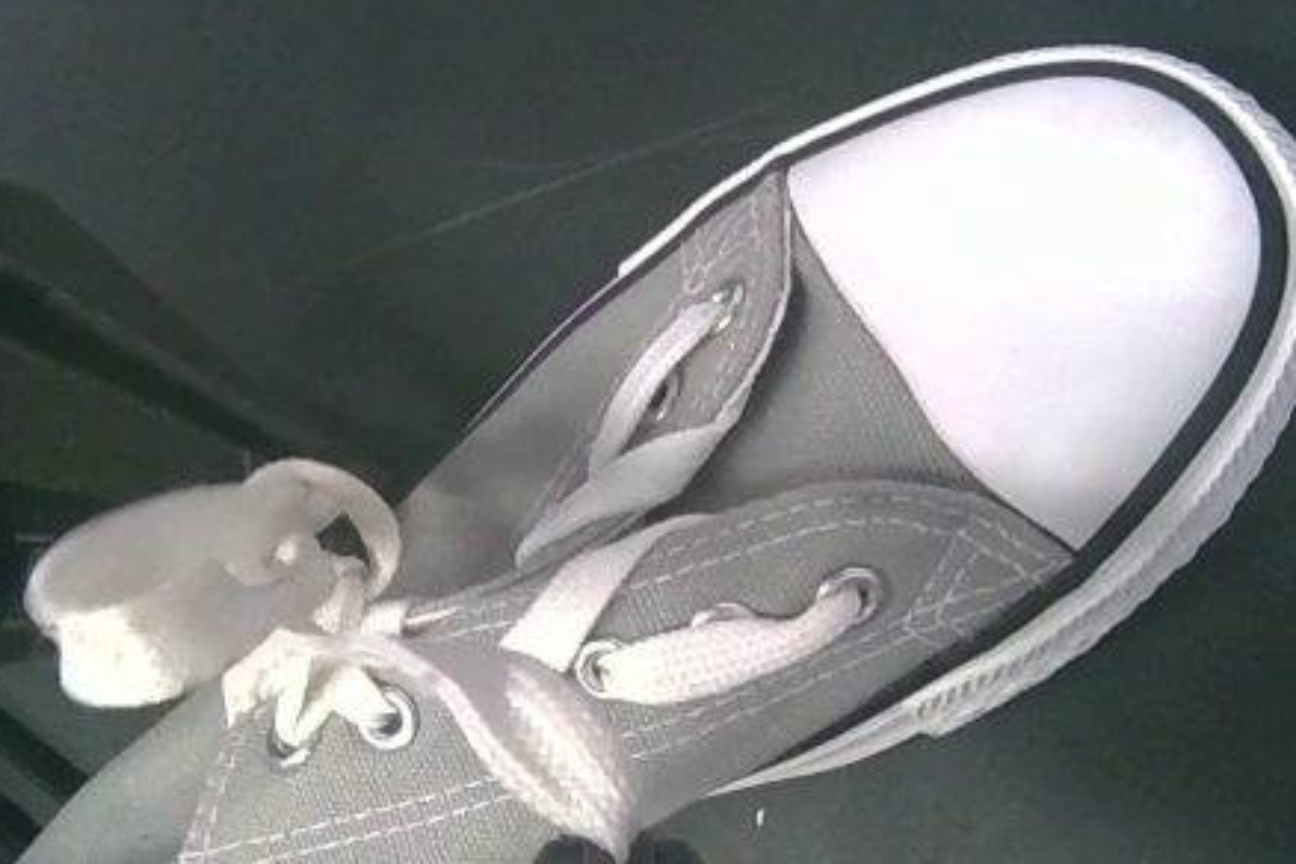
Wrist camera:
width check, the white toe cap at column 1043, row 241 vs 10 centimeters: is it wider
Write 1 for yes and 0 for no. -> 0
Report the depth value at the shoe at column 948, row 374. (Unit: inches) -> 6.0 inches.
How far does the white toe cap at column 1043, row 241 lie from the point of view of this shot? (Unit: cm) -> 15.1 centimeters.
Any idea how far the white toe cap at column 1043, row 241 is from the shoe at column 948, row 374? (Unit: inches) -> 0.8 inches.
